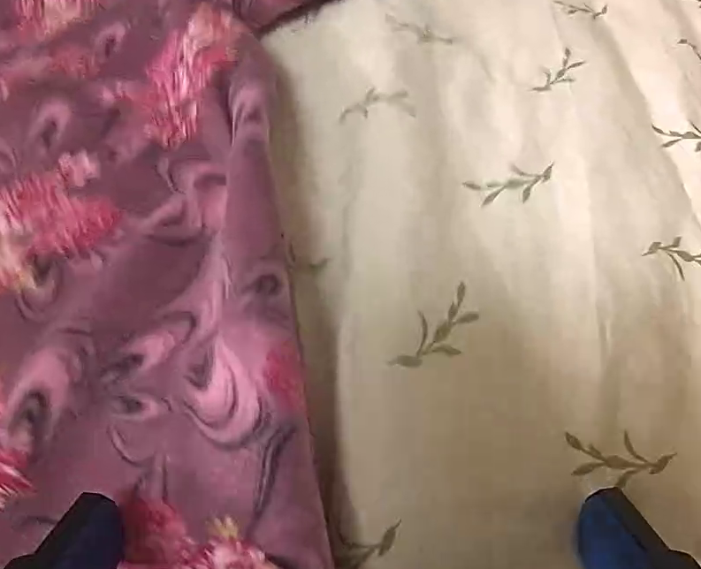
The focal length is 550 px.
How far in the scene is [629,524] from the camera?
0.272ft

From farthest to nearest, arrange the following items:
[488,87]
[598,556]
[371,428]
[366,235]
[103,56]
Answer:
[103,56] > [488,87] > [366,235] > [371,428] > [598,556]

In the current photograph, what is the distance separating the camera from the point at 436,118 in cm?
15.6

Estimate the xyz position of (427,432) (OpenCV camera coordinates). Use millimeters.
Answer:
(16, 31, 111)

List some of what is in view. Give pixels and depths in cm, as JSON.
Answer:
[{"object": "cream sheet", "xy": [603, 262], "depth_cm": 12.7}]

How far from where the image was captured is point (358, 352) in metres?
0.121

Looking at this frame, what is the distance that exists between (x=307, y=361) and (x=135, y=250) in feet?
0.189

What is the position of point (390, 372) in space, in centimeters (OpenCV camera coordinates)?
(0.9, 1.9, 11.8)

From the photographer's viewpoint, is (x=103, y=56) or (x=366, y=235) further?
(x=103, y=56)

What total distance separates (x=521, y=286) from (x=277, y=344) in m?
0.059

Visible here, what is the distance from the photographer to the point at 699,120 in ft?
0.486

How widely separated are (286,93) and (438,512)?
0.136 m

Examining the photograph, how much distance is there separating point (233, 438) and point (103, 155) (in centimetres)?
11.2

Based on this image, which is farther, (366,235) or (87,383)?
(366,235)

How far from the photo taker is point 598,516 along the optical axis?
0.292ft

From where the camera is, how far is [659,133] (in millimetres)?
146

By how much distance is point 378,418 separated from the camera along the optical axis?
11.3 centimetres

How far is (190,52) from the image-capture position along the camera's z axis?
17.8 centimetres
